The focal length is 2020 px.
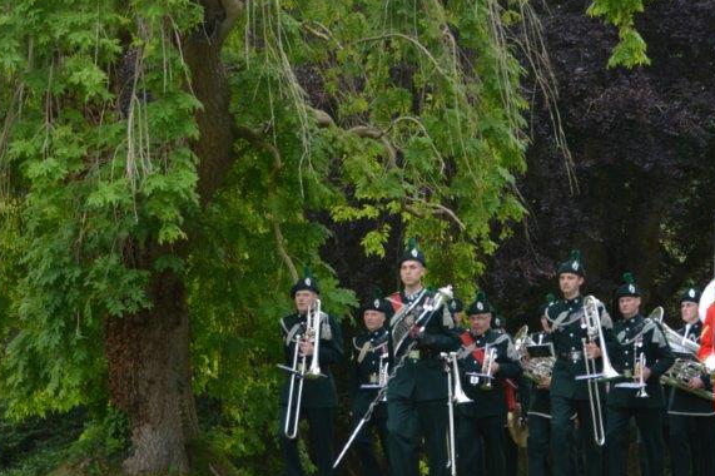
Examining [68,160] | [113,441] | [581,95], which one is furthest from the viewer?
[581,95]

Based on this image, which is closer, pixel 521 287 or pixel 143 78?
pixel 143 78

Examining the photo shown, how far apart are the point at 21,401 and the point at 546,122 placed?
312 inches

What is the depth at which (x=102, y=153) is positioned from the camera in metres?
18.6

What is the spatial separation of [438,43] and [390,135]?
5.85 ft

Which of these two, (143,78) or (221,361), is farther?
(221,361)

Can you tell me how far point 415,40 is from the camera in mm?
18760

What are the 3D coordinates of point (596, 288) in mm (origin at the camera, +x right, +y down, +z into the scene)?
(3163, 671, 26742)

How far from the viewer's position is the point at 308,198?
20.8 metres

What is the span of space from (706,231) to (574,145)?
3.35 meters

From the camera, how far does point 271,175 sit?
69.0 feet

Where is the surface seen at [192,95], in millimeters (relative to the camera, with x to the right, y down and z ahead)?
(-1471, -1264, 18029)

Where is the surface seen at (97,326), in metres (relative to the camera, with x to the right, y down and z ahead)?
(-2.58, 0.88, 20.02)

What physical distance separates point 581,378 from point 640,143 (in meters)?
7.51

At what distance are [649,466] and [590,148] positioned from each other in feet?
26.0

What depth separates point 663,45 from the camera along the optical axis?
2662 centimetres

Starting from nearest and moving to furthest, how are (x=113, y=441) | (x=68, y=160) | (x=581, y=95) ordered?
(x=68, y=160)
(x=113, y=441)
(x=581, y=95)

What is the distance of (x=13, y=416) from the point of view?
897 inches

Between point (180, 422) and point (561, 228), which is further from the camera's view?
point (561, 228)

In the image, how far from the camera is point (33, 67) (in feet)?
58.4

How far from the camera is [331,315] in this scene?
771 inches

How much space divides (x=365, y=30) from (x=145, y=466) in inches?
201

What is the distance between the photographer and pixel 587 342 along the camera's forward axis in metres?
18.3
